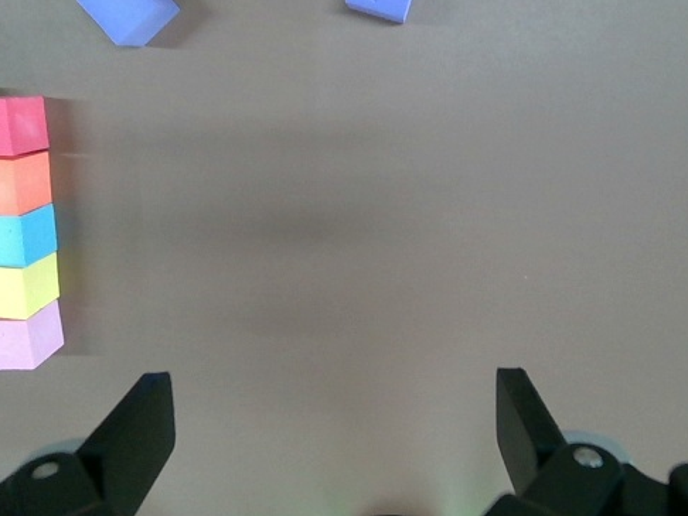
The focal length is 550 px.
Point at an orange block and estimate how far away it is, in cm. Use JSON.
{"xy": [10, 185], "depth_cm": 58.2}
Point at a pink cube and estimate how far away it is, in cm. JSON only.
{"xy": [14, 344], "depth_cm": 61.8}
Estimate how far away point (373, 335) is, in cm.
65.6
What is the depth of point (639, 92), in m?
0.58
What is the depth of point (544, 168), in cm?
60.2
